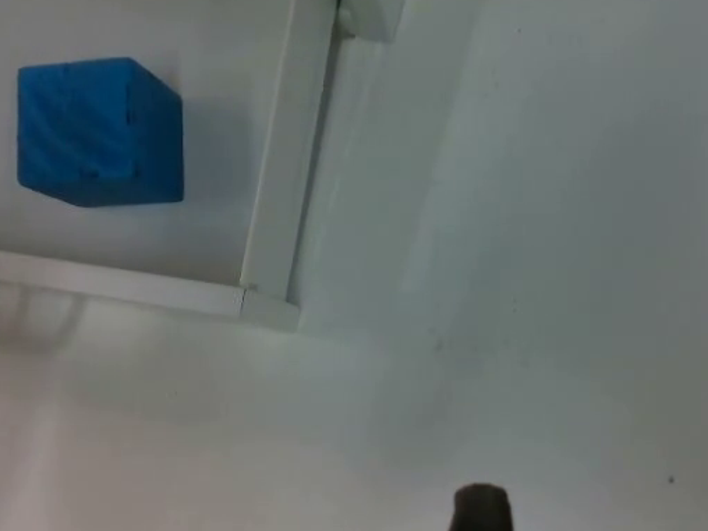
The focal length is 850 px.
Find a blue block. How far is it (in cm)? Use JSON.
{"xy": [101, 123], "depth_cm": 35.2}
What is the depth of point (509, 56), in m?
0.408
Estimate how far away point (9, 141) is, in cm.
42.3
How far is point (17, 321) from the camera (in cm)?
40.1
